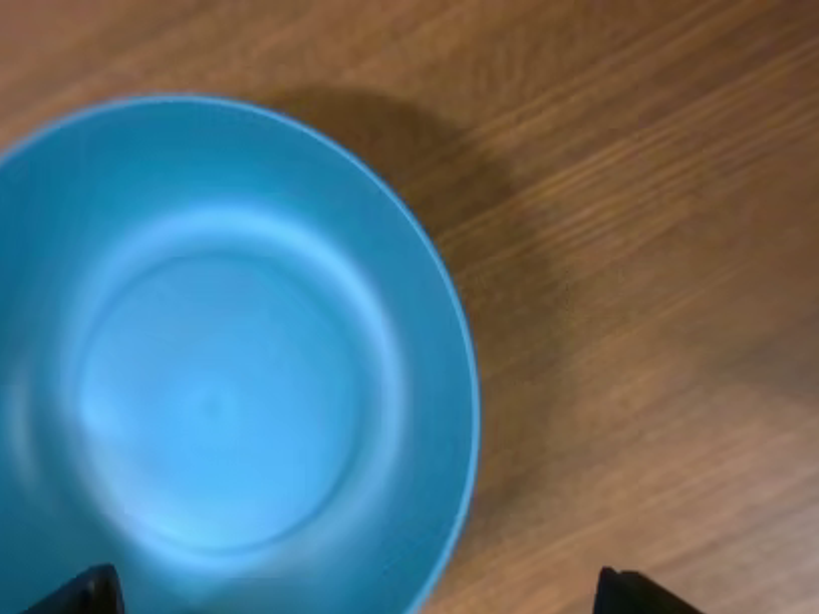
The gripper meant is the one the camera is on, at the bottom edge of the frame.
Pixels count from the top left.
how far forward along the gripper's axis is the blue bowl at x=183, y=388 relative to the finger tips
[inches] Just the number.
6.3

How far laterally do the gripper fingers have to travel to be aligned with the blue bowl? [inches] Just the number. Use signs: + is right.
-3.1

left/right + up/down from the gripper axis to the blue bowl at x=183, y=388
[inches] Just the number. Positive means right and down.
-3.1, 1.9

